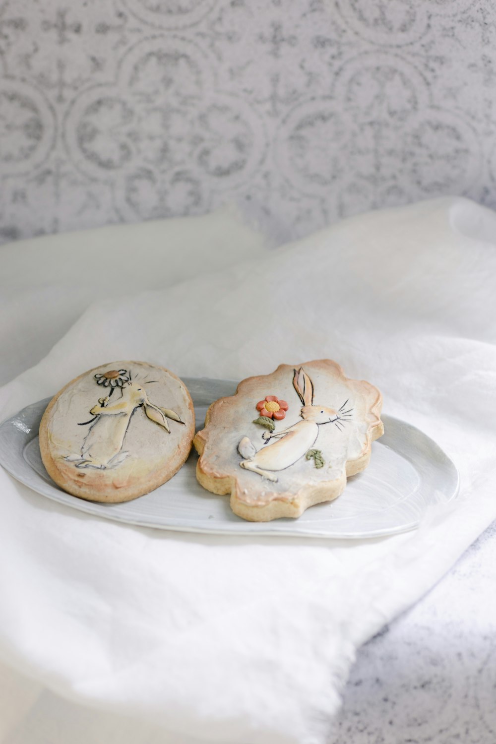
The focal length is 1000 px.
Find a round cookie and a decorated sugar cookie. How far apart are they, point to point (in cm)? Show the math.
Round cookie: pixel (117, 431), depth ≈ 44.7 cm
Decorated sugar cookie: pixel (287, 440), depth ≈ 44.6 cm
Offset across the image ≈ 7.7 cm
Depth offset = 44.7 − 44.6 = 0.1 cm
Distance = √(offset across the image² + depth offset²) = √(7.7² + 0.1²) = 7.7 cm
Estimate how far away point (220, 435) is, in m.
0.456
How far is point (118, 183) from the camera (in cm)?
59.3
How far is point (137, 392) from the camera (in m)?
0.464
